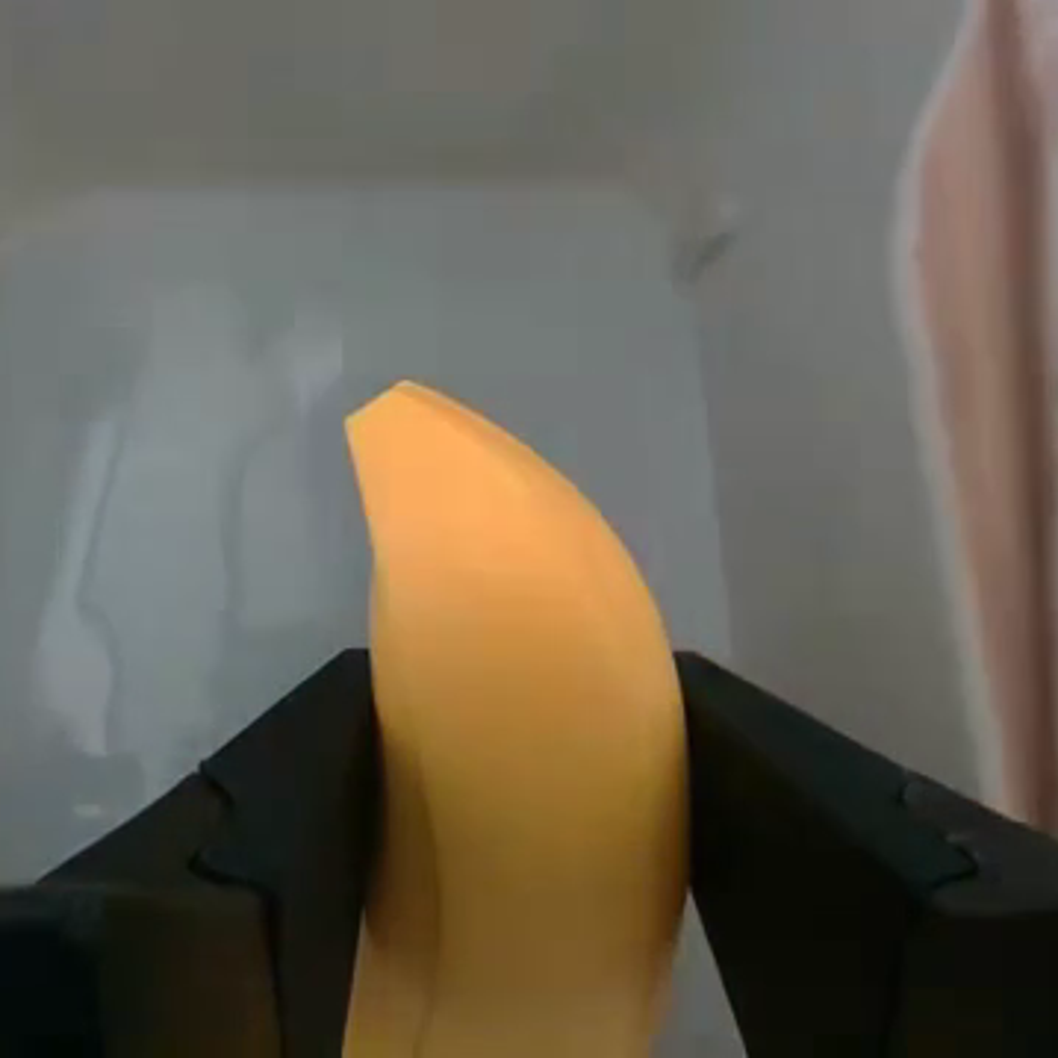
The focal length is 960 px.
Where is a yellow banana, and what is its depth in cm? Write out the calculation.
Position in the image: (508, 646)
Edge pixels: (378, 720), (682, 723)
Apparent size = √((682 - 378)² + (723 - 720)²) = 304 px
Physical size ≈ 2.8 cm
Distance from the camera = focal length · physical size / apparent size = 960 · 2.8 / 304 = 8.8 cm
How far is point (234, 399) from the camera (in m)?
0.157
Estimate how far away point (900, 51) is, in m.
0.112
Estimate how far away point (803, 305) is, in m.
0.140
